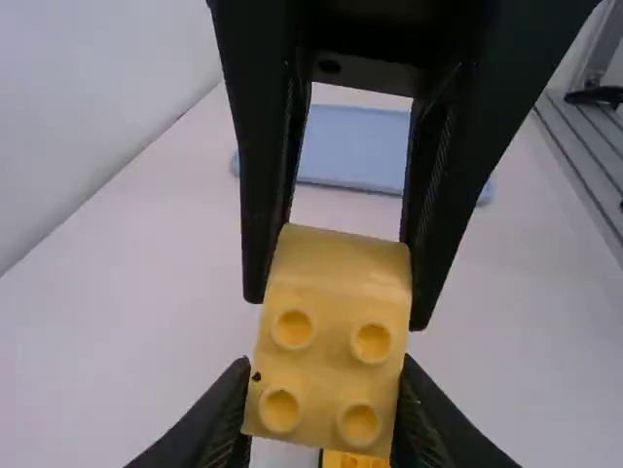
1. What is the distance between the camera and the surface at (251, 22)?
2.7 inches
2. How much larger is the depth of the surface at (313, 192) than that of the surface at (534, 78)?
18.3 inches
3. How far is the surface at (262, 31) from where the picture was taken?
2.7 inches
4. I need to know: is the surface at (485, 180) nearer the camera than the surface at (119, 366) is? Return a boolean.
true
5. How far is the surface at (262, 31) located from the surface at (313, 192)?
18.4 inches
